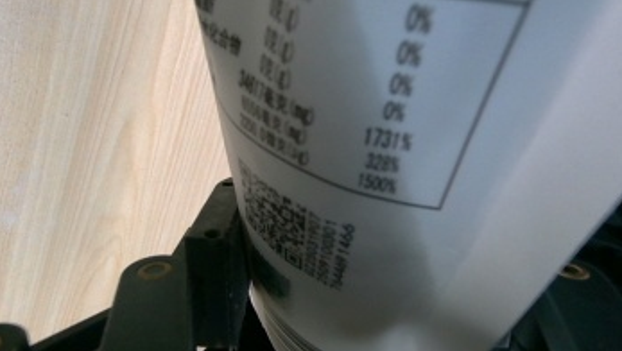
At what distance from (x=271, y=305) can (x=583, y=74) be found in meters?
0.067

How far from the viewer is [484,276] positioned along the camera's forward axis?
0.200ft

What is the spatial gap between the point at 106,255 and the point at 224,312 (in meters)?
0.192

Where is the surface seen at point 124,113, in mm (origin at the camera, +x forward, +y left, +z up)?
(206, 100, 33)

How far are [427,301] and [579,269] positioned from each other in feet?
0.098

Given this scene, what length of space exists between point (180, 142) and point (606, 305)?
251 mm

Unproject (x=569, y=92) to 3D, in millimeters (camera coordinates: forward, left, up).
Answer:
(43, -29, 9)

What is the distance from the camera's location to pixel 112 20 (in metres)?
0.177

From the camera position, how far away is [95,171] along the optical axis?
0.201 metres

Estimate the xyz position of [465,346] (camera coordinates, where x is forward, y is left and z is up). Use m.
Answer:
(0.071, -0.028, -0.031)

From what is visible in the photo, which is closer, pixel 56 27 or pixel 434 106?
pixel 434 106

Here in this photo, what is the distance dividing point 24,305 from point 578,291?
0.228 m

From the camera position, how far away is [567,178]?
0.159 ft

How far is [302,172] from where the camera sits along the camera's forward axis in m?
0.057

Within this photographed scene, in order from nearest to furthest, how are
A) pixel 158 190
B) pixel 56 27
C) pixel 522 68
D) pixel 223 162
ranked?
pixel 522 68 < pixel 56 27 < pixel 158 190 < pixel 223 162

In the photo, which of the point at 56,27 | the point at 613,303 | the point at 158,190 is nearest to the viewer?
the point at 613,303

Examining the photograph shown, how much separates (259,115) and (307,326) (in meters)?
0.046

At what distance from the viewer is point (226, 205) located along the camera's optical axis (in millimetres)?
88

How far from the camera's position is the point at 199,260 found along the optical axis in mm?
75

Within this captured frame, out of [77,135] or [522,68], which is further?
[77,135]

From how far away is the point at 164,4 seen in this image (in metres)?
0.205

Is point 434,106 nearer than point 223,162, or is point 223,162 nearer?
point 434,106

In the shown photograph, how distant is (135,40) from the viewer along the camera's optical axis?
0.195 meters
